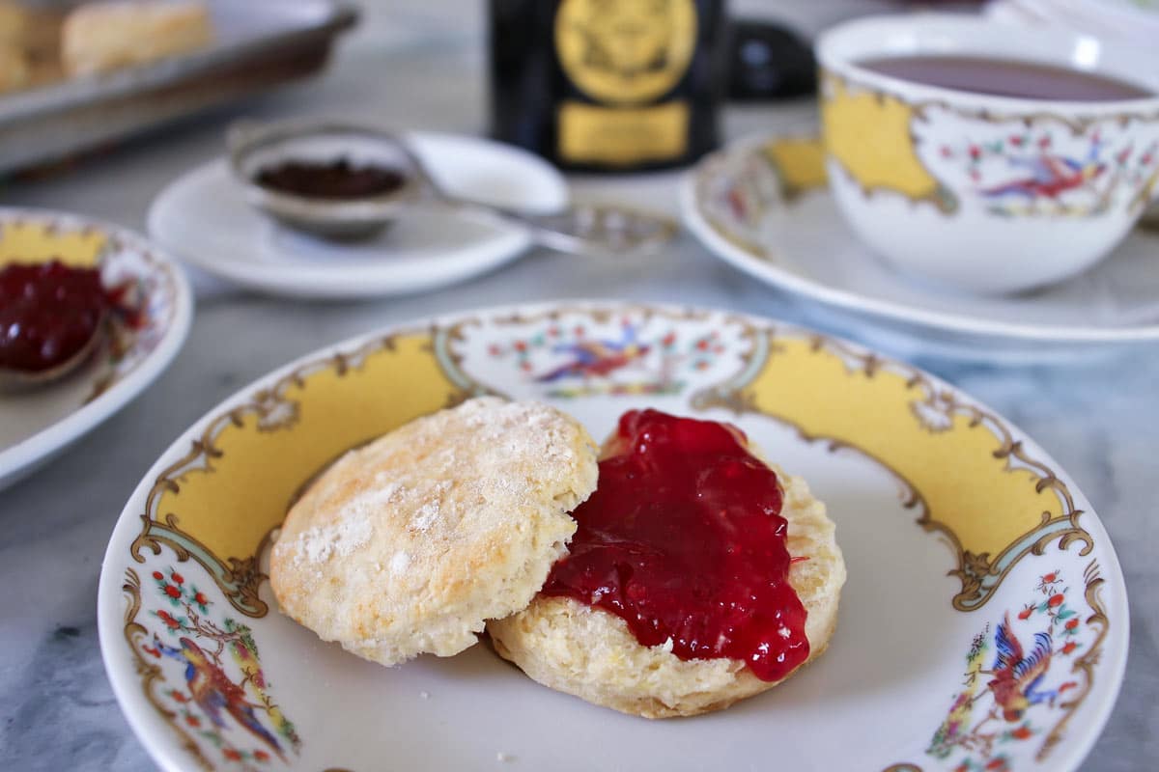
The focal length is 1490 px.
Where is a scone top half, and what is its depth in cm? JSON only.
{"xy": [435, 529], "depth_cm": 27.4}
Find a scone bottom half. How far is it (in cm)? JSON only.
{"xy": [678, 661], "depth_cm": 26.8}
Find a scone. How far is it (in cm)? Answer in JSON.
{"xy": [657, 668], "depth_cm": 26.8}
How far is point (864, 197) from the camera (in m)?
0.388
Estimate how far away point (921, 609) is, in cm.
28.8
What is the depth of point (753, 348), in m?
0.342
